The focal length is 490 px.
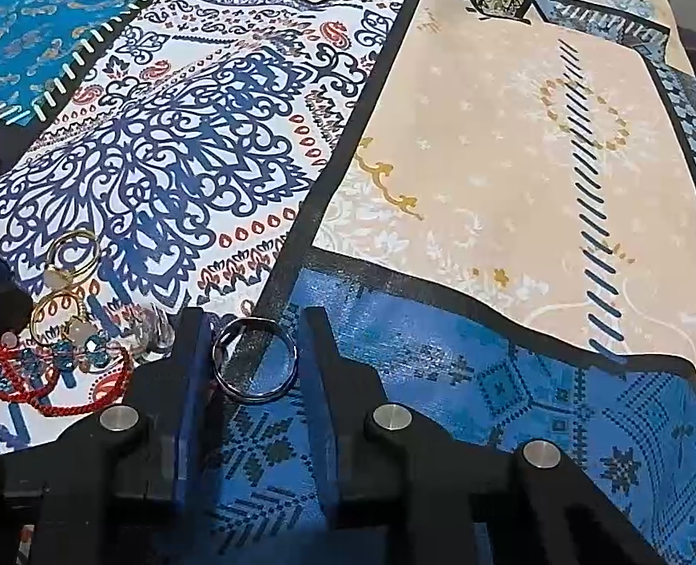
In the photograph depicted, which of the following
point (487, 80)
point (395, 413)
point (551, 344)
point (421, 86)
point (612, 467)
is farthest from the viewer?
point (487, 80)

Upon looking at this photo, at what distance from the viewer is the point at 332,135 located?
0.17 meters

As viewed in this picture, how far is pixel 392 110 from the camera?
7.14 inches

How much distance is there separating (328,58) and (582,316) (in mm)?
137

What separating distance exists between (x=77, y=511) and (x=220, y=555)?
0.04m

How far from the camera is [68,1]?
263 mm

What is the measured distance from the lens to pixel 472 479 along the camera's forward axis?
7.4 centimetres

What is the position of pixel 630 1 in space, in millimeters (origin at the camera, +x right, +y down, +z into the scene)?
(339, -287, 423)

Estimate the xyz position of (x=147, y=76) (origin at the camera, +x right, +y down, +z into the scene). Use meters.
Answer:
(-0.105, -0.109, 0.230)

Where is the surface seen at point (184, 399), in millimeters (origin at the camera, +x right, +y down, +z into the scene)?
(-28, 22, 84)

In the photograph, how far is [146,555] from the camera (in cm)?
8.0

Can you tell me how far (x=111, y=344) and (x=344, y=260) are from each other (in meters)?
0.07

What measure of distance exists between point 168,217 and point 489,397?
0.10 m

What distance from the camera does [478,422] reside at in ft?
0.38

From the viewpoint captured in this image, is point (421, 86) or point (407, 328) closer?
point (407, 328)

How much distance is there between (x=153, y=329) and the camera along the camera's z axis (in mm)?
121

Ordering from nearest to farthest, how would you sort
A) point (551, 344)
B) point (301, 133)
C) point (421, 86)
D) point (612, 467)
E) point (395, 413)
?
point (395, 413), point (612, 467), point (551, 344), point (301, 133), point (421, 86)

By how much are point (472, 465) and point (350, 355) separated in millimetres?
50

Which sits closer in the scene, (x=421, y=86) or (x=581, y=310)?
(x=581, y=310)

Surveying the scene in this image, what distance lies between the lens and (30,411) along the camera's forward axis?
10.1cm

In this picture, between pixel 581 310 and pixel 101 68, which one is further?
pixel 101 68

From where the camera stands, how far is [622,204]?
0.19 metres

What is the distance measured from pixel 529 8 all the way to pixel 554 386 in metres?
0.31
